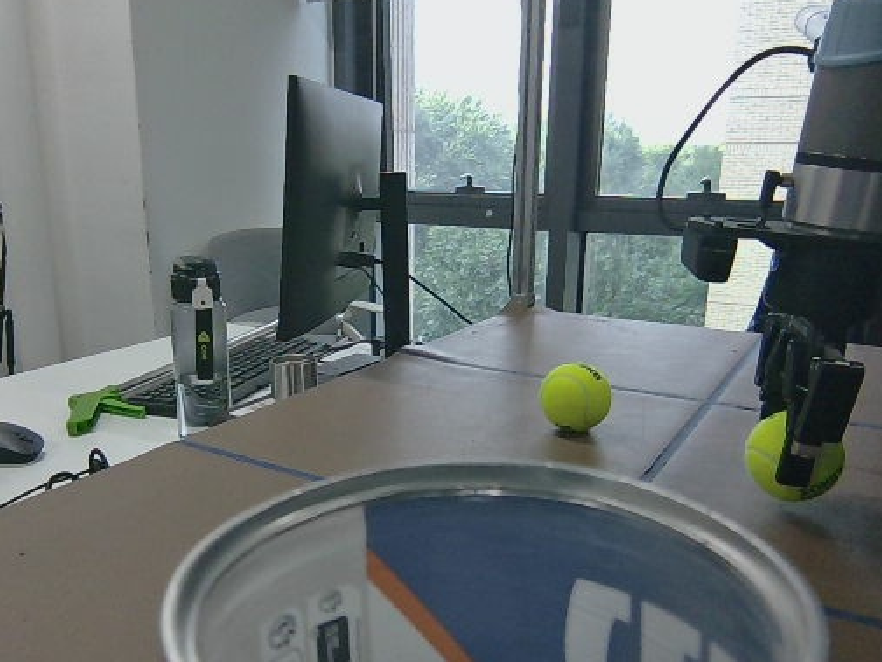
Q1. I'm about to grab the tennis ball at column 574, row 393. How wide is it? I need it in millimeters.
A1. Roughly 65 millimeters

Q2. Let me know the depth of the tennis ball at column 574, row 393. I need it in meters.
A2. Roughly 0.760 meters

